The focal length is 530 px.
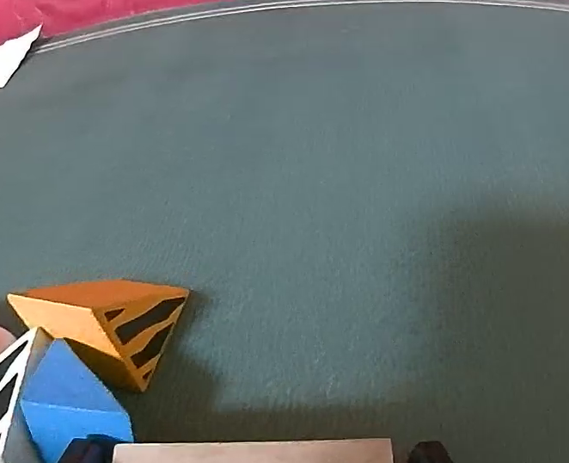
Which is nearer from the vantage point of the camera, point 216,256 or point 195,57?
point 216,256

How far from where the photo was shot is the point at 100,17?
1.528 ft

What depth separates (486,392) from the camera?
0.13 meters

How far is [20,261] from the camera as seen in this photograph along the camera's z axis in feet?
0.67

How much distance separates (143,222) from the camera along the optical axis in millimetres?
210

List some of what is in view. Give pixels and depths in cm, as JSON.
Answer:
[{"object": "orange black-striped wedge", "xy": [115, 328], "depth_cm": 13.0}, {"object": "blue block", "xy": [72, 405], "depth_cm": 11.1}]

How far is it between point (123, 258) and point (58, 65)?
26.1 centimetres

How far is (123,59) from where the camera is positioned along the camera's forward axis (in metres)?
0.36

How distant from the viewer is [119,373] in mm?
141

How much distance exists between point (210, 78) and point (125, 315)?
0.20 m

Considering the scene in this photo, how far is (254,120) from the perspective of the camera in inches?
10.12

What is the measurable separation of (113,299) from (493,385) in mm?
106

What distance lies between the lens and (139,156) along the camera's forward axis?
24.9cm

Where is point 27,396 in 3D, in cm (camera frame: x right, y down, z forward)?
(-6.2, 3.8, 11.3)

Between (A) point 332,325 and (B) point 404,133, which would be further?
(B) point 404,133

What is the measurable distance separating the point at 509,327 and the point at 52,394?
0.13 m

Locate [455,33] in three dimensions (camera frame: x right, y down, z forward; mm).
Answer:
(112, -132, 320)
